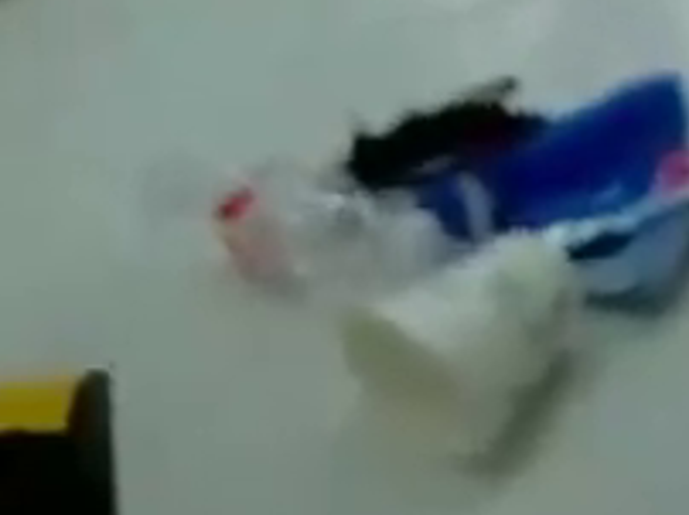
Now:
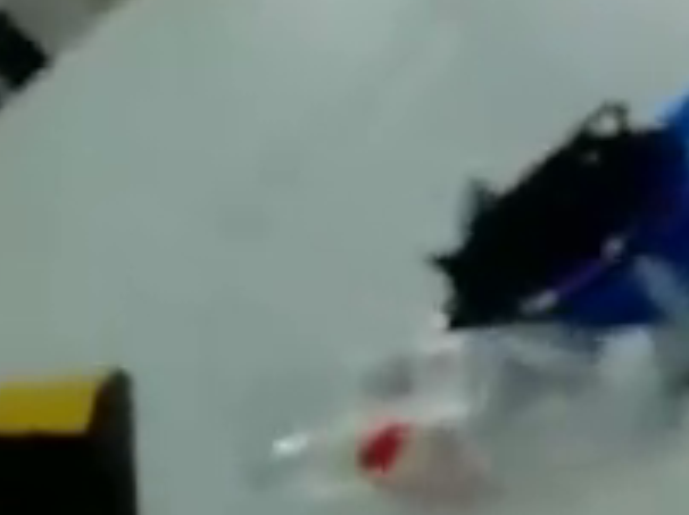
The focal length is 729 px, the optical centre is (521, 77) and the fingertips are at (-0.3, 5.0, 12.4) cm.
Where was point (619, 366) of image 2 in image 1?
[405, 230]
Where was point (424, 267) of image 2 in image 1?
[349, 135]
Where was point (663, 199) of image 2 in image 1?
[502, 147]
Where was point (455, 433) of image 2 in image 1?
[279, 212]
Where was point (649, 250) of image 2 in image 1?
[473, 174]
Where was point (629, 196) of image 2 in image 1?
[476, 135]
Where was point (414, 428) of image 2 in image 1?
[256, 201]
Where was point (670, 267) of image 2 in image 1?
[484, 193]
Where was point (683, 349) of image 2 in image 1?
[457, 244]
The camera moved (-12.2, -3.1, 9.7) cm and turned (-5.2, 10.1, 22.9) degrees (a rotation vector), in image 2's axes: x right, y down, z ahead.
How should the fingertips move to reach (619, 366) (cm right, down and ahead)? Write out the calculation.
Match in image 1: (405, 230)
Lens distortion: large, but it has little effect on this depth
With the camera's turn undone = (405, 230) rotated by (5.2, -10.1, -22.9) degrees = (333, 227)
Disparity in x = 333 - 619 = -286 px
Pixels from centre = 333 - 521 = -188 px
Depth = (focal length * move right - pixels from centre * move ahead) / disparity = (729 * (-12.2) - (-188) * 9.7) / (-286) = (-8893.8 - (-1823.6)) / (-286) = -7070.2 / (-286) = 24.7 cm
Right of the camera: about 3.5 cm
Down from the camera: about 10.5 cm
Offset = (right, down, depth) - fingertips = (3.5, 10.5, 24.7) - (-0.3, 5.0, 12.4) = (3.8, 5.5, 12.3) cm
Between the fingers? no
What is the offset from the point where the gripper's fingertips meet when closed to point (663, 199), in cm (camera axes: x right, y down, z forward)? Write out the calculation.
Match in image 1: (502, 147)
Lens distortion: small
With the camera's turn undone = (502, 147) rotated by (5.2, -10.1, -22.9) degrees = (392, 110)
Disparity in x = 392 - 663 = -271 px
Pixels from centre = 392 - 521 = -129 px
Depth = (focal length * move right - pixels from centre * move ahead) / disparity = (729 * (-12.2) - (-129) * 9.7) / (-271) = (-8893.8 - (-1251.3)) / (-271) = -7642.5 / (-271) = 28.2 cm
Right of the camera = (x - centre x) * depth / focal length = (663 - 521) * 28.2 / 729 = 5.5 cm
Down from the camera = (y - centre y) * depth / focal length = (199 - 77) * 28.2 / 729 = 4.7 cm
Offset = (right, down, depth) - fingertips = (5.5, 4.7, 28.2) - (-0.3, 5.0, 12.4) = (5.8, -0.3, 15.8) cm
Between the fingers? no
